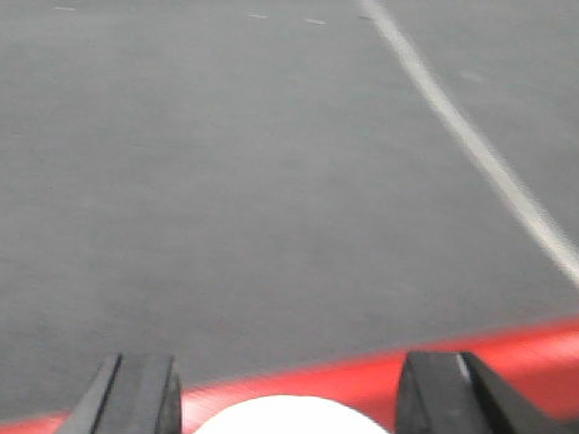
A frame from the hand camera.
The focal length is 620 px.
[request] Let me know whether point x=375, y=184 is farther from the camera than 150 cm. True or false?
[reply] False
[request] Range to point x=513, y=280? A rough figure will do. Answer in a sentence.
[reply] I'd estimate 57 cm.
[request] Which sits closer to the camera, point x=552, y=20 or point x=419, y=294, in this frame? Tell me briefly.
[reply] Going with point x=419, y=294.
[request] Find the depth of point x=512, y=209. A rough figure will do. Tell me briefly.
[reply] About 65 cm.
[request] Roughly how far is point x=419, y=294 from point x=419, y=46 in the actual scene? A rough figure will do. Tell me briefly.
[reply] Estimated: 52 cm.
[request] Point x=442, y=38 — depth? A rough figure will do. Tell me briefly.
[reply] Depth: 97 cm.
